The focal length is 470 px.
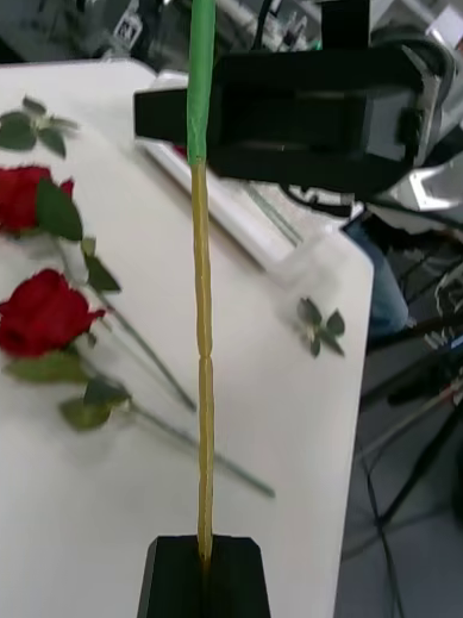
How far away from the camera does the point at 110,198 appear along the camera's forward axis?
637 mm

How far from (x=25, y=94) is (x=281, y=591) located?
2.378ft

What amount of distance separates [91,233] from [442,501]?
1.986m

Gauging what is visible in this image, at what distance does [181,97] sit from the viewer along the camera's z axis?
21.0 centimetres

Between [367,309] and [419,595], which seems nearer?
[367,309]

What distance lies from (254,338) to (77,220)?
280mm

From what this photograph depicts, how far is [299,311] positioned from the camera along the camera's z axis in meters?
0.744

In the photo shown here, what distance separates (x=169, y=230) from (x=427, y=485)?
5.978 ft

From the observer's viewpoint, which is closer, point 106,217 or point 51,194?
point 51,194

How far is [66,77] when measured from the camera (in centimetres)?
79.7

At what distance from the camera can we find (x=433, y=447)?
1.485m

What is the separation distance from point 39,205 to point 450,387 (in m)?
1.163

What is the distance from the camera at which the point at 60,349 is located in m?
0.388

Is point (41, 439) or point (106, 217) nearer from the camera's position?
point (41, 439)

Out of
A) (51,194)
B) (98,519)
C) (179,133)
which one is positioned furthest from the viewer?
(51,194)

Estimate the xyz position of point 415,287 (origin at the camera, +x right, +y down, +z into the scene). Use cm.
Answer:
(139.1, -16.2, 359.5)

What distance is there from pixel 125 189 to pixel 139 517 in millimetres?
466

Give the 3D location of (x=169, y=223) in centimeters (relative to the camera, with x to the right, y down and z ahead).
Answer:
(-9.2, -12.6, 68.8)

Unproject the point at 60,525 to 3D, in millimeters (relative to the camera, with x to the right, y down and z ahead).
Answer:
(-124, 157, 327)

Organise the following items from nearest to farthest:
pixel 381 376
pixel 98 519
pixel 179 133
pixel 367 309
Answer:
pixel 179 133, pixel 98 519, pixel 367 309, pixel 381 376

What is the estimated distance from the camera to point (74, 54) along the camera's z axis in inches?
88.54

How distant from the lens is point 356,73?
0.187 metres

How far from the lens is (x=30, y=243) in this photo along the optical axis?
49.2 centimetres
